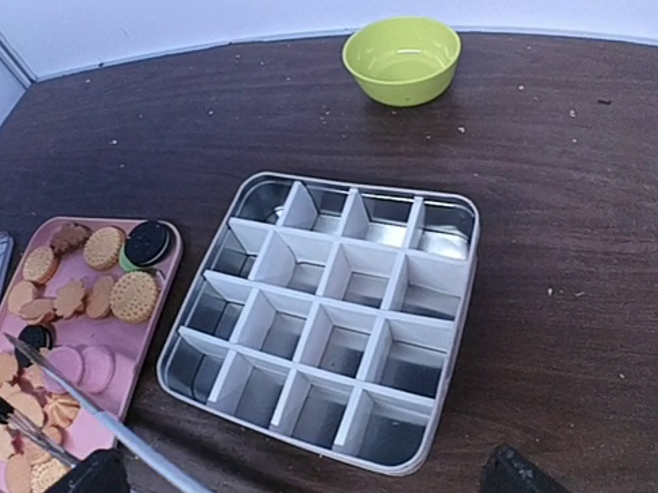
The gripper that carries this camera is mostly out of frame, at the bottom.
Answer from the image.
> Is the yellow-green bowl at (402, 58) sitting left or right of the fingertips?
Right
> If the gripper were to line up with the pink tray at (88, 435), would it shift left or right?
Left
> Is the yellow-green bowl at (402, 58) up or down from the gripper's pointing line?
Up
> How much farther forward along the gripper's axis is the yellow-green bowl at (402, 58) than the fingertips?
420 millimeters
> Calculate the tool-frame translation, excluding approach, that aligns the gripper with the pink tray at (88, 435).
Left: 175 millimeters and down: 202 millimeters
